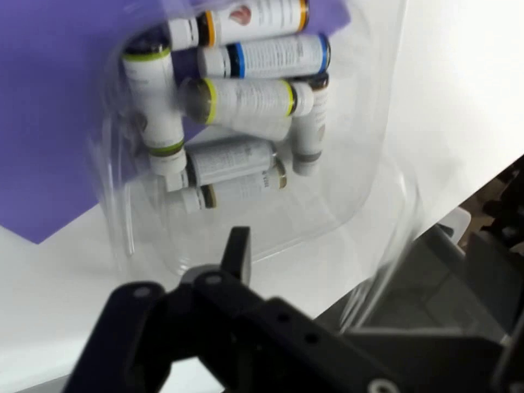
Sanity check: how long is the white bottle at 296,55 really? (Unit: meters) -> 0.08 meters
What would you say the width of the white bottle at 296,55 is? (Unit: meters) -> 0.02 meters
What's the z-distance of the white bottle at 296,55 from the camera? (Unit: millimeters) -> 222 millimeters
